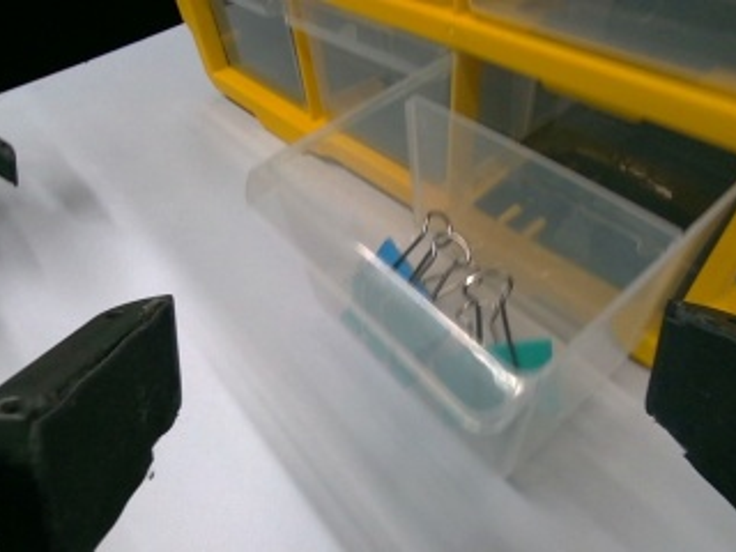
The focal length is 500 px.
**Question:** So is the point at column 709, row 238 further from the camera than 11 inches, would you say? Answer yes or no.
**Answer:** no

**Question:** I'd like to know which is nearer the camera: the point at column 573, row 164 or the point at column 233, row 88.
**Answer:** For the point at column 573, row 164 versus the point at column 233, row 88, closer to the camera is the point at column 573, row 164.

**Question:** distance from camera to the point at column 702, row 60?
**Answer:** In this image, the depth of the point at column 702, row 60 is roughly 6 inches.

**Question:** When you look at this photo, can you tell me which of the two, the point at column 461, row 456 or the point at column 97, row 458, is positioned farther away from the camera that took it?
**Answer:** Seen from the camera, of the point at column 461, row 456 and the point at column 97, row 458 the further one is the point at column 461, row 456.

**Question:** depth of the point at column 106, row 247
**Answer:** The estimated depth of the point at column 106, row 247 from the camera is 12 inches.

